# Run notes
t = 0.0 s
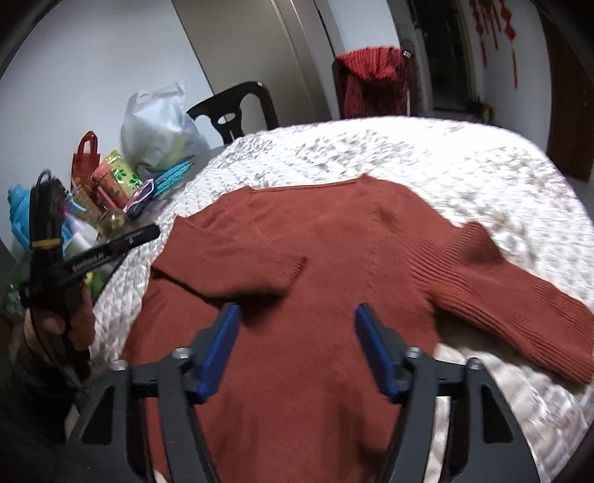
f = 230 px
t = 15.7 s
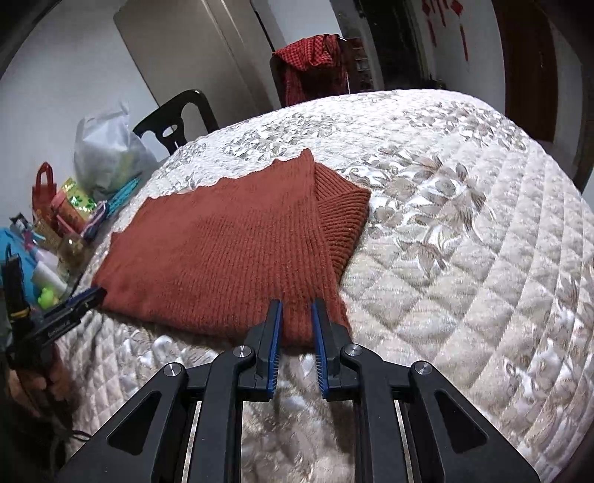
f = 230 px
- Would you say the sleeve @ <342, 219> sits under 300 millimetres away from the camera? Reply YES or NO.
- YES
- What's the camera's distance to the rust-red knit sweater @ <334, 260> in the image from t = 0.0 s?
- Around 212 millimetres
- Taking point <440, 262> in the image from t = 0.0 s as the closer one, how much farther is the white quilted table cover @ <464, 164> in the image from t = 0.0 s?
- Around 102 millimetres
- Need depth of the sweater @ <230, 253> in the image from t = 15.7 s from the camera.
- Around 169 millimetres
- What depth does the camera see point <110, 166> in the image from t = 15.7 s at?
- Around 589 millimetres
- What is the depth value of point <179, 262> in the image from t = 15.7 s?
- Around 183 millimetres
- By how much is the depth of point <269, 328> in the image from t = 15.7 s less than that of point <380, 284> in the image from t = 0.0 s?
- 82 millimetres
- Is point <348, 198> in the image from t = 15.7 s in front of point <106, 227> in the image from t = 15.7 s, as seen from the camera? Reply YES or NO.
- YES
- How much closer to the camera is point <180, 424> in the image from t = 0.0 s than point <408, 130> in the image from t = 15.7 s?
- 205 millimetres
